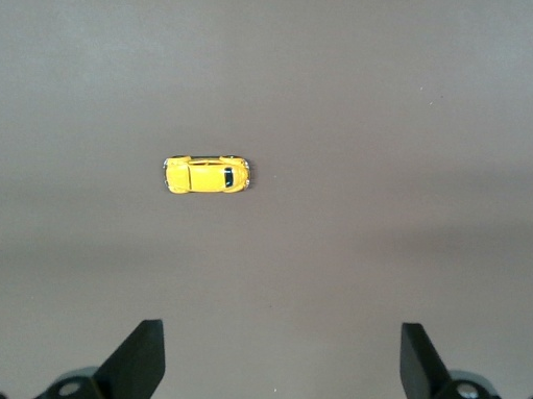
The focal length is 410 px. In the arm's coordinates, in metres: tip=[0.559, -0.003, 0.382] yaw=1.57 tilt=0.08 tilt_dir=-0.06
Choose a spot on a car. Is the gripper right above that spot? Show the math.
Car: at (203, 173)
Spot straight below the gripper: (302, 173)
Offset right in the picture ≈ -0.122 m
Offset up in the picture ≈ 0.008 m
Picture right, in the arm's axes = (cos(yaw), sin(yaw)) = (cos(1.57), sin(1.57)) = (0.001, 1.000)
Picture up, in the arm's axes = (-sin(yaw), cos(yaw)) = (-1.000, 0.001)
Move = offset right × picture right + offset up × picture up = -0.122 × (0.001, 1.000) + 0.008 × (-1.000, 0.001) = (-0.008, -0.122) m
Target = tip + move = (0.559, -0.003) + (-0.008, -0.122) = (0.551, -0.125) m
Length of the move = √((-0.008)² + (-0.122)²) = 0.122 m
Lined up (within 0.02 m)? 0.122 ≥ 0.02, so no
